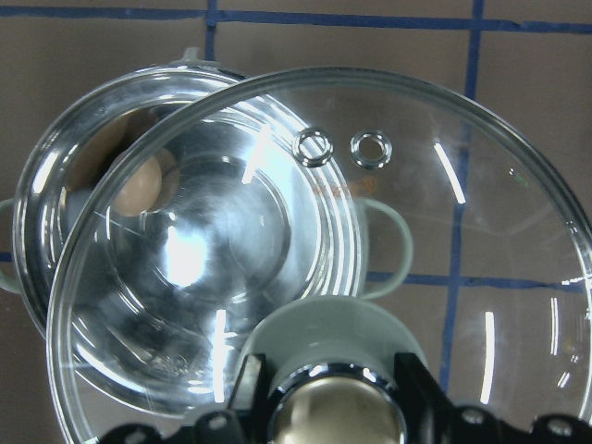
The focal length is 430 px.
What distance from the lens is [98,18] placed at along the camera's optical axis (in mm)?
394

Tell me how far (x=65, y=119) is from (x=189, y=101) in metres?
0.081

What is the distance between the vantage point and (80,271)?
19.2 cm

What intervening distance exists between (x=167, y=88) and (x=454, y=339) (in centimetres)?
34.8

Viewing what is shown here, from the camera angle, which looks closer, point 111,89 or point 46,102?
point 111,89

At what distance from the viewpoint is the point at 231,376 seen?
0.869 feet

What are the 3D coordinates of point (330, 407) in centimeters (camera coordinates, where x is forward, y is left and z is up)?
(12.2, -0.8, -5.4)

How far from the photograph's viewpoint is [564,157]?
397 millimetres

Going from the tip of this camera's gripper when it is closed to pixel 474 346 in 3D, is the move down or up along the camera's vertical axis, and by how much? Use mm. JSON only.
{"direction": "down", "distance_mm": 65}

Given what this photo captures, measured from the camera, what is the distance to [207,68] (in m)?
0.286

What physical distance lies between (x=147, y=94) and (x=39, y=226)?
0.395ft

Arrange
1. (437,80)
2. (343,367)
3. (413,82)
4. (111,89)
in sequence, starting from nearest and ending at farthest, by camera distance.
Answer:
1. (343,367)
2. (413,82)
3. (111,89)
4. (437,80)

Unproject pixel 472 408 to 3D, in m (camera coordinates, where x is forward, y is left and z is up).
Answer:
(0.111, -0.044, -0.049)

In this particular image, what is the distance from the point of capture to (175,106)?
0.966ft

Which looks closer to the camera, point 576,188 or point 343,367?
point 343,367

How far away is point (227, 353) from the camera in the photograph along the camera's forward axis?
0.270m

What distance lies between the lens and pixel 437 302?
1.381 ft

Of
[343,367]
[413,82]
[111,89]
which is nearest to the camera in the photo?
[343,367]

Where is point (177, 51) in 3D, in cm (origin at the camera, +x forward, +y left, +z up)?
(39.6, 11.5, 15.6)

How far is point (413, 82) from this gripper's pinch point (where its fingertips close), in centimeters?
12.6

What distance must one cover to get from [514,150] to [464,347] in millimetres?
299

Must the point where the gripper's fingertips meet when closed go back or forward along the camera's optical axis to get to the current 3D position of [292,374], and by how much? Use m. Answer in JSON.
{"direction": "back", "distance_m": 0.030}

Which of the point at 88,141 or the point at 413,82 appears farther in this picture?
the point at 88,141

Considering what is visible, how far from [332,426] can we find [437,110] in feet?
0.441

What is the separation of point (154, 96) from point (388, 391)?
0.242 m

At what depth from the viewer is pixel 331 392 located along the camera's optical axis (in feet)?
0.406

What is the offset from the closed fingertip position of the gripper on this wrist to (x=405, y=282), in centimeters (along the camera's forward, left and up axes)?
(25.9, -9.1, -0.2)
